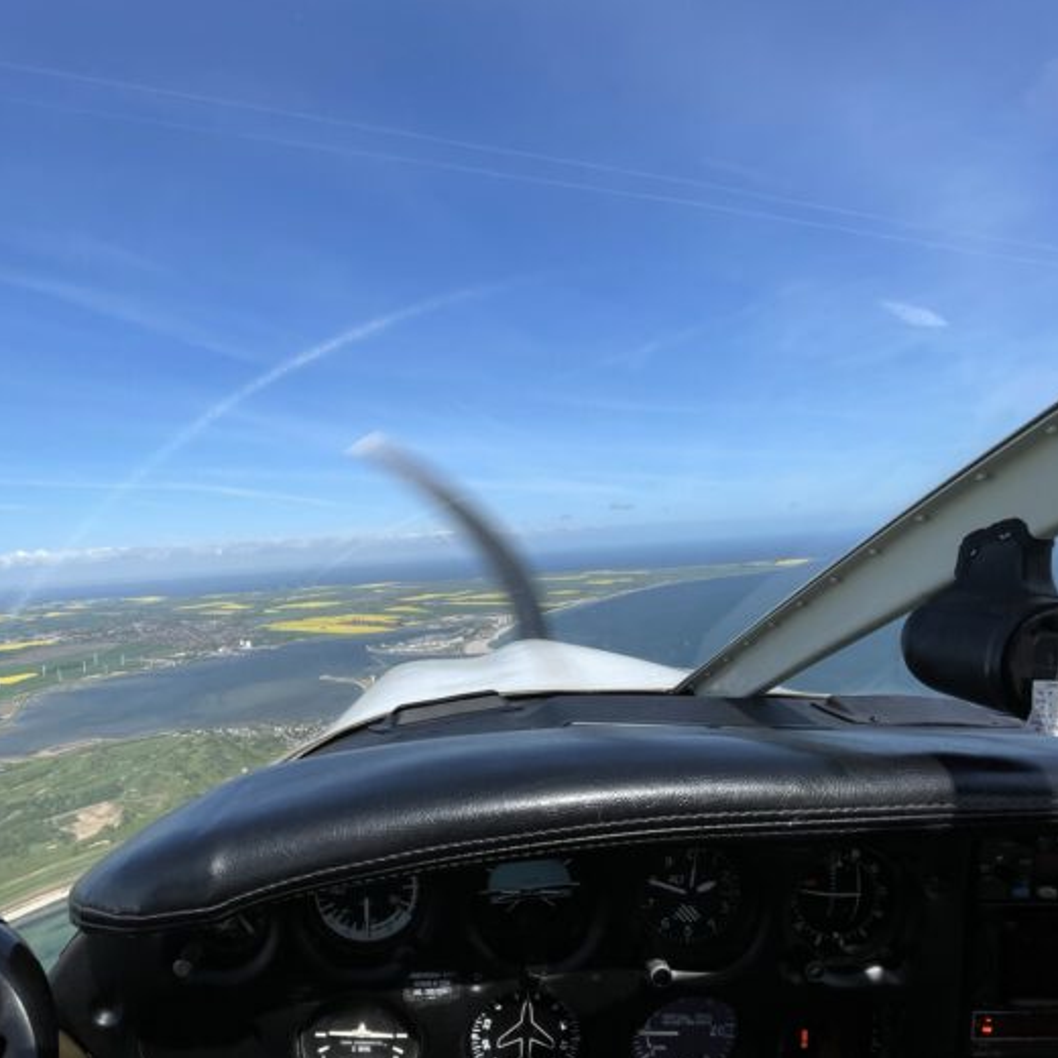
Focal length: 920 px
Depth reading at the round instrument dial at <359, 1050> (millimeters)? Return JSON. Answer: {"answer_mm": 570}
